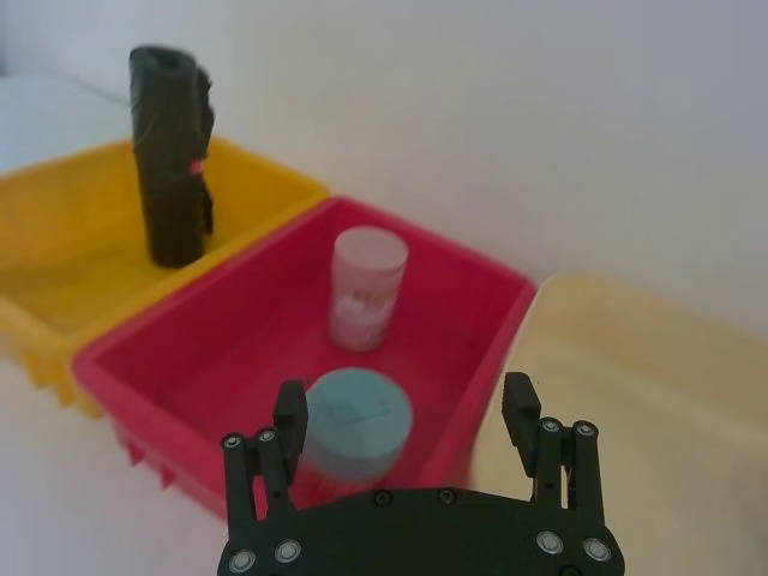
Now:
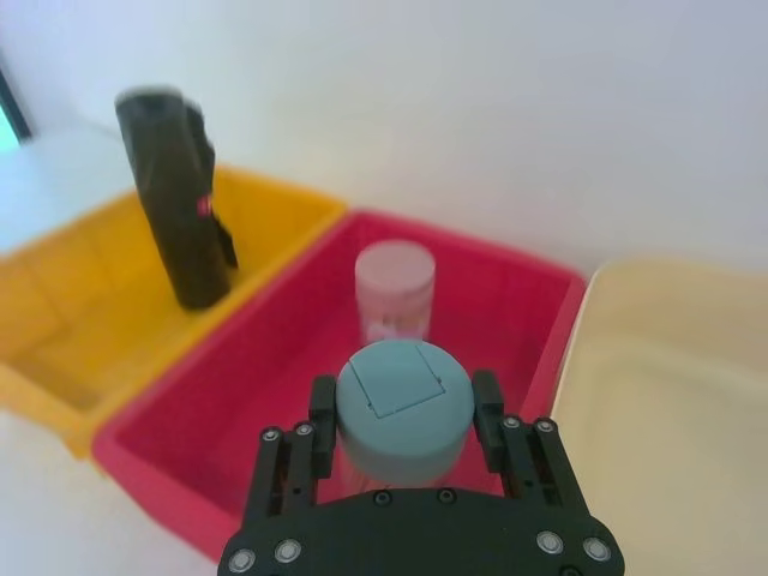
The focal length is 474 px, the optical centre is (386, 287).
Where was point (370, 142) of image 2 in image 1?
[356, 137]
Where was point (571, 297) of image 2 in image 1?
[521, 301]
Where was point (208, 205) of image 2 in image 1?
[200, 166]
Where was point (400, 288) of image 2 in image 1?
[375, 266]
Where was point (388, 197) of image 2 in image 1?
[364, 192]
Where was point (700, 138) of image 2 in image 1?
[644, 180]
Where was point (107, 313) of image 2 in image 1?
[75, 258]
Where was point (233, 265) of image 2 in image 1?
[208, 231]
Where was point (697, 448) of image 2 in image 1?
[610, 443]
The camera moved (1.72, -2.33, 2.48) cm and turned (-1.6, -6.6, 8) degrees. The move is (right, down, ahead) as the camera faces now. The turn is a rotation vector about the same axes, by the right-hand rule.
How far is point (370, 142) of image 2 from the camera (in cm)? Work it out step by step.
Same point in image 1: (356, 137)
Lens distortion: small
Without the rotation = (356, 137) rotated by (1.6, 6.6, -8) degrees = (389, 125)
Disparity in x = 389 - 370 = 19 px
Pixels from centre = 389 - 386 = 3 px
Depth = (focal length * move right - pixels from centre * move ahead) / disparity = (474 * 1.72 - 3 * 2.48) / 19 = (815.28 - 7.44) / 19 = 807.84 / 19 = 42.5 cm
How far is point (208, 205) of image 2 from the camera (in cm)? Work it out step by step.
Same point in image 1: (200, 166)
Lens distortion: small
Without the rotation = (200, 166) rotated by (1.6, 6.6, -8) degrees = (244, 179)
Disparity in x = 244 - 208 = 36 px
Pixels from centre = 244 - 386 = -142 px
Depth = (focal length * move right - pixels from centre * move ahead) / disparity = (474 * 1.72 - (-142) * 2.48) / 36 = (815.28 - (-352.16)) / 36 = 1167.44 / 36 = 32.4 cm
